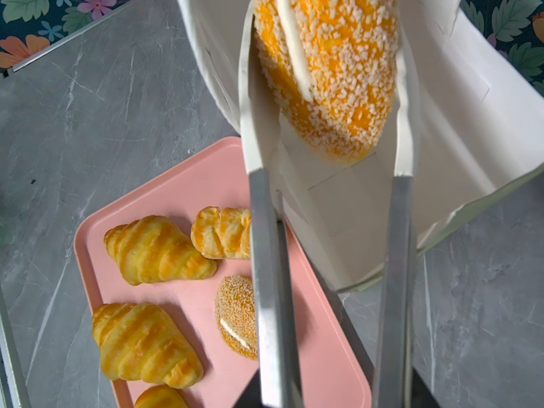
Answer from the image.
proximity winner the surface at x=40, y=271 vs the surface at x=526, y=20:
the surface at x=526, y=20
camera range to the surface at x=161, y=364:
14.3 inches
camera depth of the surface at x=109, y=398:
16.2 inches
the surface at x=19, y=389 → the surface at x=475, y=292 length:
22.9 inches
